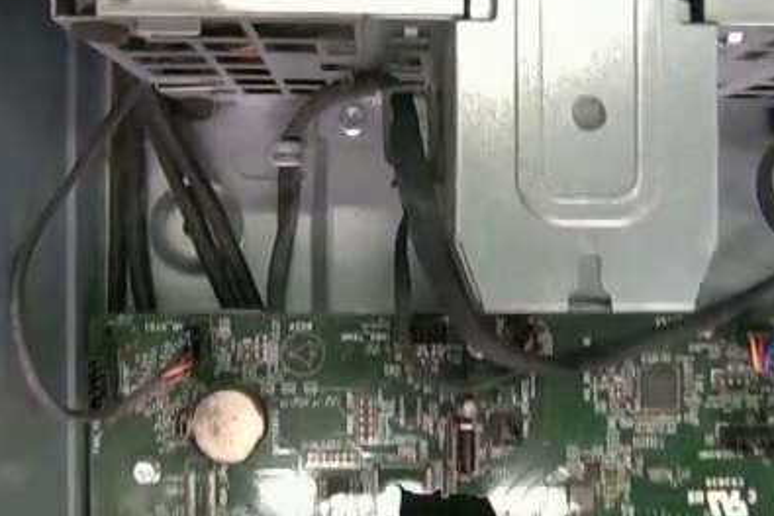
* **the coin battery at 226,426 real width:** 0.8 inches
